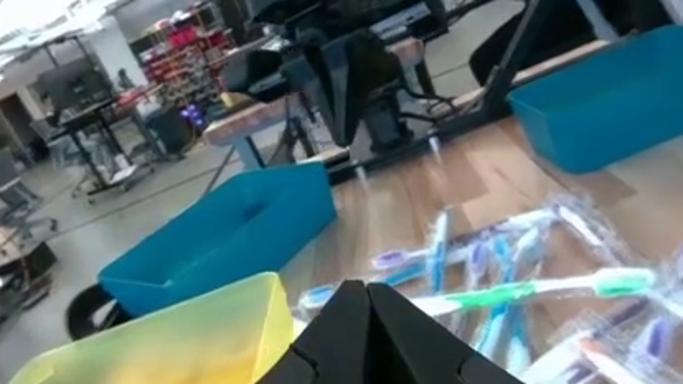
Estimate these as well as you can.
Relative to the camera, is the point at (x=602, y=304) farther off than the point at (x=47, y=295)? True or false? false
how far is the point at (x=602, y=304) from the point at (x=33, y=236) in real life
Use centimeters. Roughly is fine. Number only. 569
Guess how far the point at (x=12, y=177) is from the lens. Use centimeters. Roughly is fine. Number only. 501
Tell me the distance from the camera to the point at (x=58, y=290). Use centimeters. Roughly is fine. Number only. 388
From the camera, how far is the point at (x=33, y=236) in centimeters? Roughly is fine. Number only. 506
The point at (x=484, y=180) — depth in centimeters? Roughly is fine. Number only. 61
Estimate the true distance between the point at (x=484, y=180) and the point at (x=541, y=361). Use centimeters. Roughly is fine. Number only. 33
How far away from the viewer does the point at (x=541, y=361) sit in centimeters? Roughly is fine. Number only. 31
